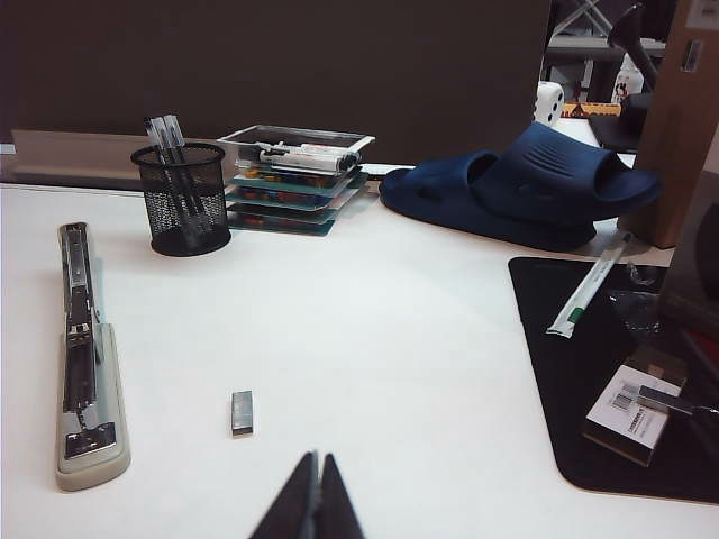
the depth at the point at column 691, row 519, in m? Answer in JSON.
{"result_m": 0.266}
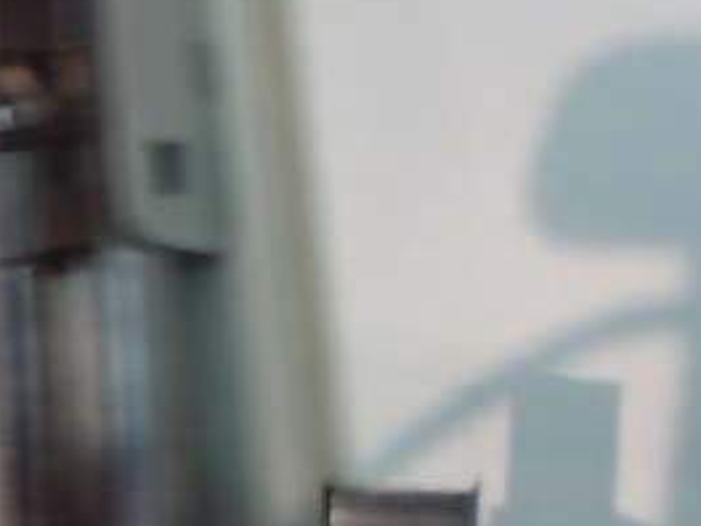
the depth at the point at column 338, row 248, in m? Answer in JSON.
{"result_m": 0.157}
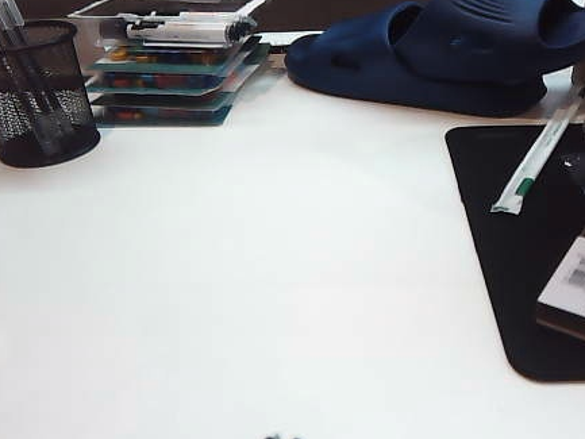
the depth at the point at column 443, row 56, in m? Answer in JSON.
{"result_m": 0.530}
